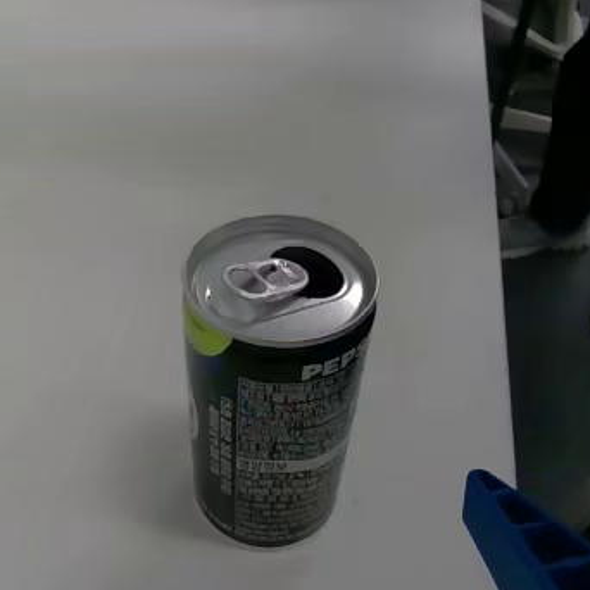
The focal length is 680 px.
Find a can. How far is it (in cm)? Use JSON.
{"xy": [276, 338], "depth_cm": 16.5}
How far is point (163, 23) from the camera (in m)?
0.589
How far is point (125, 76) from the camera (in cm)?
51.2
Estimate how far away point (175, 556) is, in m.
0.231
